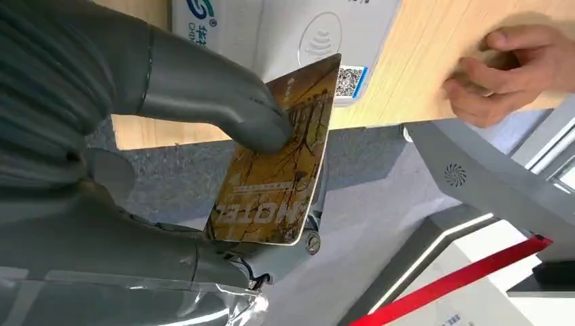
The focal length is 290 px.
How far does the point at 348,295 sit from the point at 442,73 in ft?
10.834

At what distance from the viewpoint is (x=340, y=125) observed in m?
0.255

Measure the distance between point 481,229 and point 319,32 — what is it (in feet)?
11.817

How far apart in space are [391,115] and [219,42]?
190mm

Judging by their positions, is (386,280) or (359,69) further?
(386,280)

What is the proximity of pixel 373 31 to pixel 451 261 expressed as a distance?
3.324m

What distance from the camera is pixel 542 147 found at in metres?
2.794

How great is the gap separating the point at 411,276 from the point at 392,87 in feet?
11.631

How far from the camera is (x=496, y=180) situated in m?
1.037

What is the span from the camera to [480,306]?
271.1 centimetres

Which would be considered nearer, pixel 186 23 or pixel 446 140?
pixel 186 23

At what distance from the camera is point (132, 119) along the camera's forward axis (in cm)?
18.0

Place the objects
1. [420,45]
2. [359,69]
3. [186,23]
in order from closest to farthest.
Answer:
1. [186,23]
2. [359,69]
3. [420,45]

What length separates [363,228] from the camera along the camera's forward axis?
221.3cm

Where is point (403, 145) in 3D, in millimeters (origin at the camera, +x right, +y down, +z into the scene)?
(666, -111, 1694)

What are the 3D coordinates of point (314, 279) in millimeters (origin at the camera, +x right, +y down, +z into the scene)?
(227, 956, 2449)

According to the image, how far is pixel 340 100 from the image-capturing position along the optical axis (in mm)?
198

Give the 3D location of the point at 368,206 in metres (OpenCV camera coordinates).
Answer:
(0.554, 0.287, 2.015)

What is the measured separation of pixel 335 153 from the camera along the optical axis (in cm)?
146.3

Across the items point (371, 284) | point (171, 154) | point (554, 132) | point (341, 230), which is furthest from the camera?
point (371, 284)

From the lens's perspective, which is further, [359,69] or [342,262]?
[342,262]

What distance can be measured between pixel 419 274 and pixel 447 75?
346.7cm

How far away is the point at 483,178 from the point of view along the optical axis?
1.076 m
